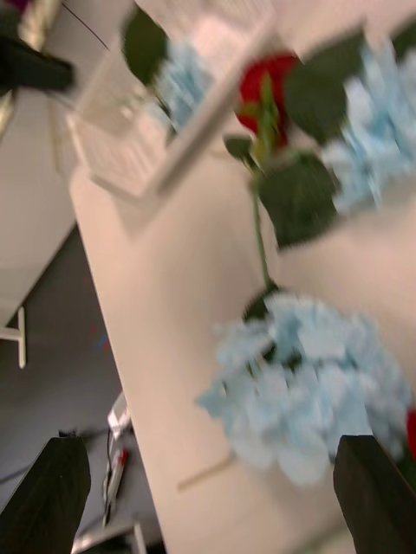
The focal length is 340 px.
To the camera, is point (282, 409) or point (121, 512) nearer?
point (282, 409)

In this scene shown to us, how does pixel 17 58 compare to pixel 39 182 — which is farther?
pixel 39 182

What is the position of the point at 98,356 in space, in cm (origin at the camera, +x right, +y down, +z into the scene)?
(-60.8, 45.2, 196.8)

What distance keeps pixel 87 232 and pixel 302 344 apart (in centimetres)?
62.9

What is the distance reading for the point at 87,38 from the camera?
183.0cm

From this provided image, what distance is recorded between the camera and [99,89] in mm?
662

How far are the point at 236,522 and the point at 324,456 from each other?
189 millimetres

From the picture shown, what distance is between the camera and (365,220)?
0.326m

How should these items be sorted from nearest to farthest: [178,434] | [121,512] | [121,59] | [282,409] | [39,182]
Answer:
[282,409], [178,434], [121,59], [121,512], [39,182]

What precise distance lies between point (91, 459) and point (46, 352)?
96.8cm

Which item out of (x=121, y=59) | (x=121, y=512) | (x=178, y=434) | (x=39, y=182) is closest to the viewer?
(x=178, y=434)

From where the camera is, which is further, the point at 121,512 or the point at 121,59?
the point at 121,512

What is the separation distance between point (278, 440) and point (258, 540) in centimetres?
17.1

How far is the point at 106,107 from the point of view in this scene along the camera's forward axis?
68.7 cm

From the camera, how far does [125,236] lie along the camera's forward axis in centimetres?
64.0

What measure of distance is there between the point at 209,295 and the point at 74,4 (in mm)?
2013

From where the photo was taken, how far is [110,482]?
1542 millimetres

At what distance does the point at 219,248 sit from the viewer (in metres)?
0.455

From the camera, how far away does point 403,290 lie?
28.7cm

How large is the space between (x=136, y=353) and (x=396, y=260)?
1.234ft

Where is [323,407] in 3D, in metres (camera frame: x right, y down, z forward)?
(0.080, 0.087, 0.227)

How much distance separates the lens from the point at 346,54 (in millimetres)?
275

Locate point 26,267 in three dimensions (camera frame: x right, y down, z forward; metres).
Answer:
(-1.429, -0.083, 2.736)
